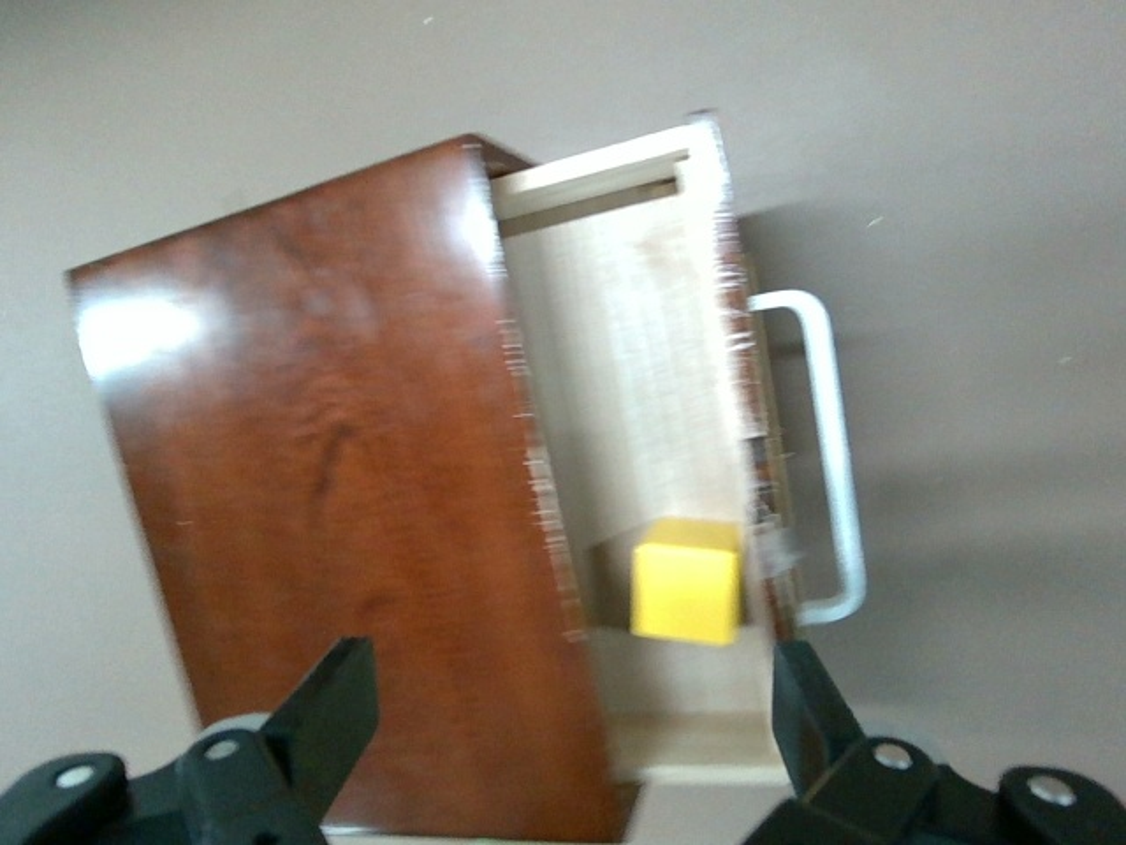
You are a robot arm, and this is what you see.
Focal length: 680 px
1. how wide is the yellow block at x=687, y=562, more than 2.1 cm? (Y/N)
Y
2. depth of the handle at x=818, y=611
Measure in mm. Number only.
357
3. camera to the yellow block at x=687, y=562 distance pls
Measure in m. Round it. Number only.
0.33
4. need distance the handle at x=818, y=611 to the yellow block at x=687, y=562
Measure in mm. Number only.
84
